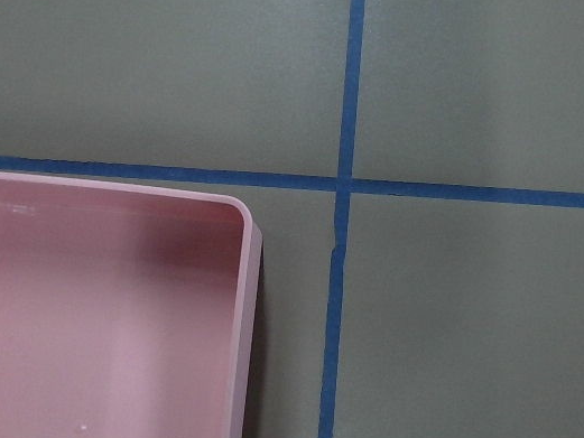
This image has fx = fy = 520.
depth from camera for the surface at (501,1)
Somewhere near 36.3 cm.
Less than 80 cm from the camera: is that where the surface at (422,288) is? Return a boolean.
true
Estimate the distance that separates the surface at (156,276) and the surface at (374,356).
About 16.5 cm, straight-line.
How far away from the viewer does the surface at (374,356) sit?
That's 36.0 cm.
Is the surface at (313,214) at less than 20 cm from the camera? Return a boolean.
false
